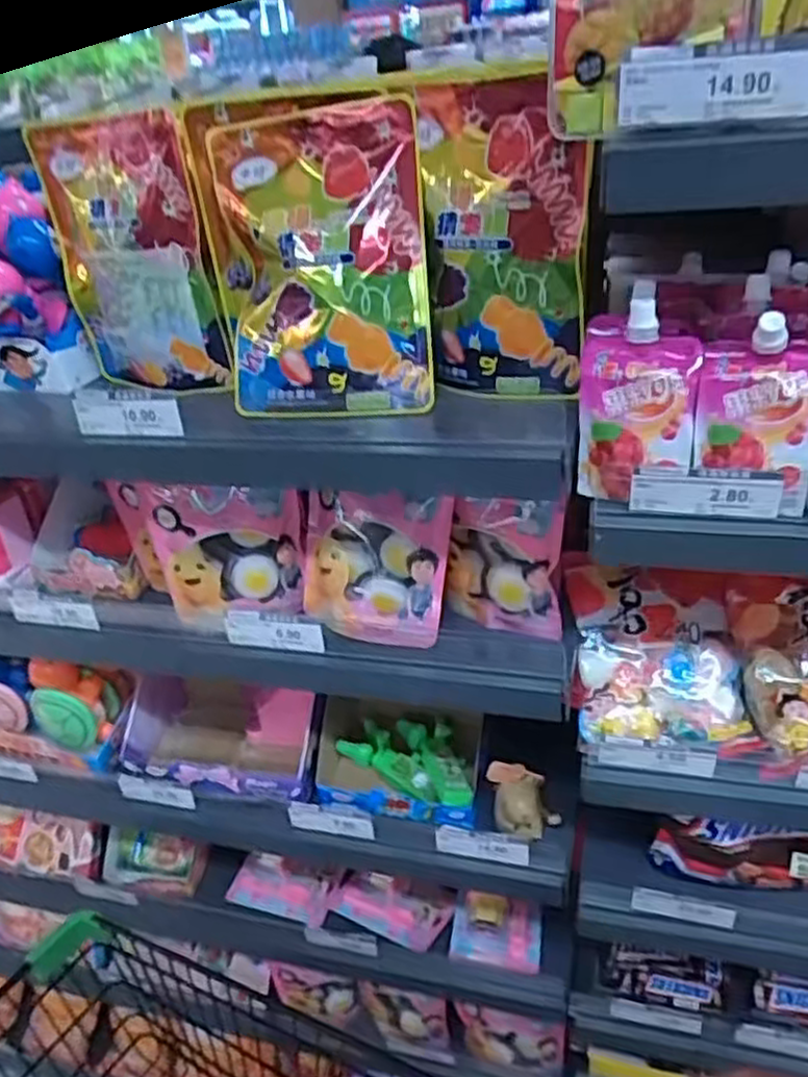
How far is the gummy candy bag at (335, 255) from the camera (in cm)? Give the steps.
Opposite edges: (309, 108), (335, 415)
Real size ≈ 25.3 cm
Size in the image = √((335 − 309)² + (415 − 108)²) = 308 px
Focal length ≈ 790 px
Depth = focal length × real size ÷ size in the image = 790 × 25.3 ÷ 308 = 64.9 cm
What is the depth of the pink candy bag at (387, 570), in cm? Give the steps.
Opposite edges: (380, 494), (380, 645)
Real size ≈ 14.3 cm
Size in the image = 645 − 494 = 151 px
Depth = focal length × real size ÷ size in the image = 790 × 14.3 ÷ 151 = 74.8 cm
